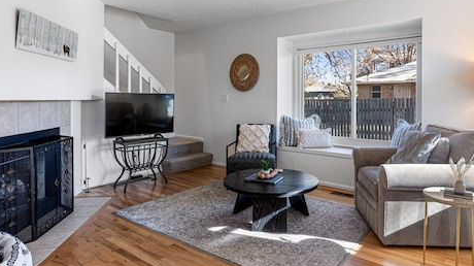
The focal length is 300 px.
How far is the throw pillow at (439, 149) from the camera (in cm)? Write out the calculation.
Opposite edges: (441, 137), (441, 164)
True size: about 22.9 cm
Size in the image = 164 - 137 = 27 px
Depth = focal length * true size / size in the image = 300 * 22.9 / 27 = 254.4 cm
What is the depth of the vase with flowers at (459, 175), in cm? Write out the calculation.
Opposite edges: (461, 157), (461, 197)
True size: about 26.9 cm
Size in the image = 197 - 157 = 40 px
Depth = focal length * true size / size in the image = 300 * 26.9 / 40 = 201.8 cm
